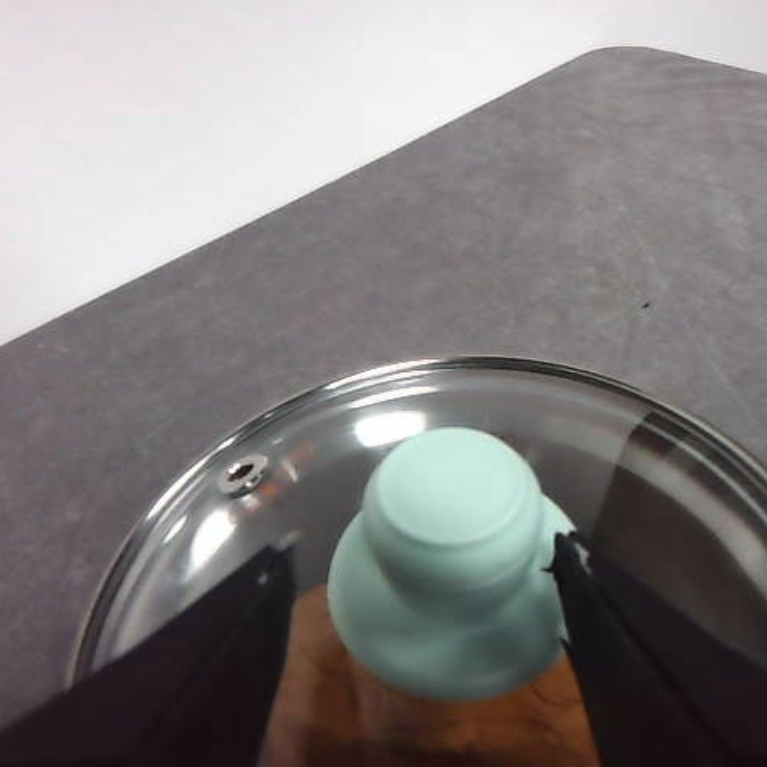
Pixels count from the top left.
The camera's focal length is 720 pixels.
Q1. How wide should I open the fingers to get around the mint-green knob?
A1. 4 centimeters

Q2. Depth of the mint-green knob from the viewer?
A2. 11 centimeters

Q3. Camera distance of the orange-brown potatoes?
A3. 15 centimeters

